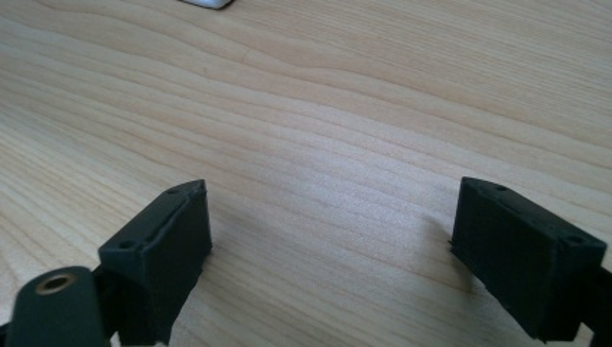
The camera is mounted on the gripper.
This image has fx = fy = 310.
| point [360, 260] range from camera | 104 mm. |
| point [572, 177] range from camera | 119 mm. |
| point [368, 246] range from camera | 106 mm. |
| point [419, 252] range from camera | 105 mm. |
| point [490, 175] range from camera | 119 mm. |
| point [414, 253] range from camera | 105 mm. |
